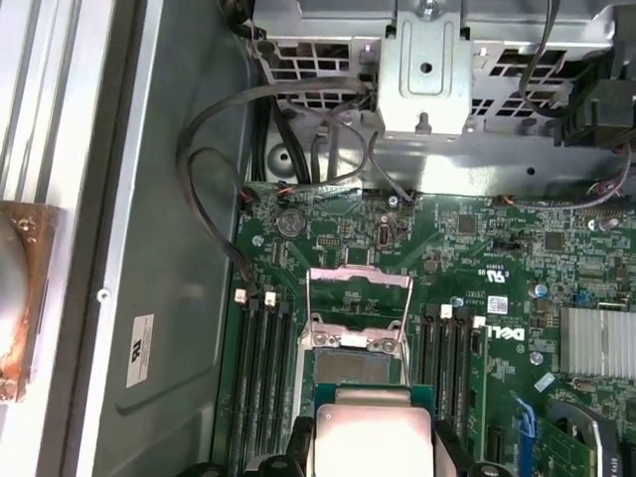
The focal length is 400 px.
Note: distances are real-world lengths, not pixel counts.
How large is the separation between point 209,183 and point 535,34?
196mm

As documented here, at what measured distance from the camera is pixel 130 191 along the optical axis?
0.462 ft

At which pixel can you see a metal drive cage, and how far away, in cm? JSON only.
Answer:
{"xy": [427, 70], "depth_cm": 20.9}

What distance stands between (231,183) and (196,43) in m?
0.10

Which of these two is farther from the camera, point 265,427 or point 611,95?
point 265,427

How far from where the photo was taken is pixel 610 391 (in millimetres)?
250

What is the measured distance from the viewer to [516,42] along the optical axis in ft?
0.68

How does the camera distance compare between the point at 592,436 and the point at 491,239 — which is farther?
the point at 491,239

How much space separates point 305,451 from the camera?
138 mm

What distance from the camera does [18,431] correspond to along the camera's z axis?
12.10 inches

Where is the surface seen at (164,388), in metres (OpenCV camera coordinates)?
(-0.078, 0.074, 0.200)

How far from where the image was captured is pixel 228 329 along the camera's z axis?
0.28 metres

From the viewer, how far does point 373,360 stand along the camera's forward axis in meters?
0.26

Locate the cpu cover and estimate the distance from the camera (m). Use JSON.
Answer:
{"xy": [359, 273], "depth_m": 0.226}

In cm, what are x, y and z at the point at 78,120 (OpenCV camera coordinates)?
(-21.0, -10.6, 34.2)

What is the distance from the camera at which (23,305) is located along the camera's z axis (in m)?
0.31

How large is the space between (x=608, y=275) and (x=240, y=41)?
0.29m

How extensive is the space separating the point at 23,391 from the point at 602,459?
1.267 feet

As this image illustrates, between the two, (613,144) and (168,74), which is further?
(613,144)

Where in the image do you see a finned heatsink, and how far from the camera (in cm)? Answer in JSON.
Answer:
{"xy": [596, 341], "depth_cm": 24.8}
